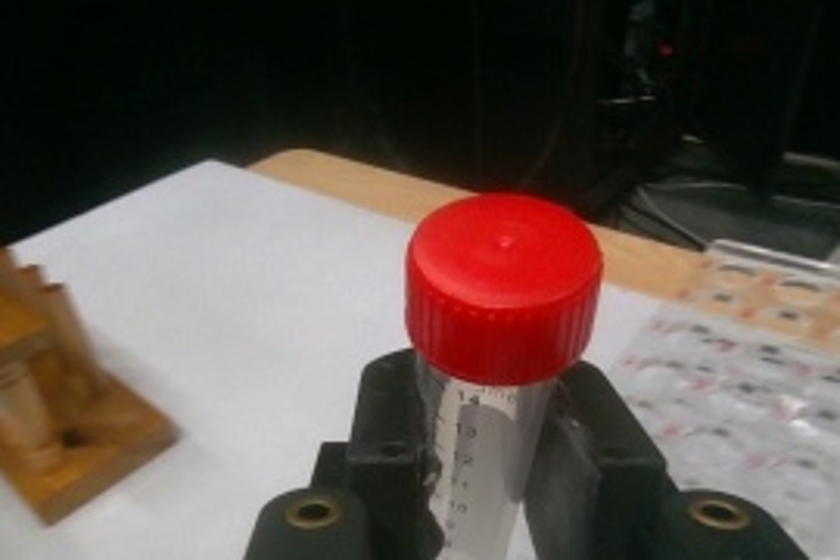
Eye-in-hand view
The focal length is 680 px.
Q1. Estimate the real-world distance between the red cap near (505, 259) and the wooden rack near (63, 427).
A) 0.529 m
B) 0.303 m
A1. B

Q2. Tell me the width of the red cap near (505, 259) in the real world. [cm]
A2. 1.7 cm

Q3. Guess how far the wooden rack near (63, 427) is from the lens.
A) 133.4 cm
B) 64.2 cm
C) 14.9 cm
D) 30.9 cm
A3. D

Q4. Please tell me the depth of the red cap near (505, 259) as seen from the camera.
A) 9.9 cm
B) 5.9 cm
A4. B

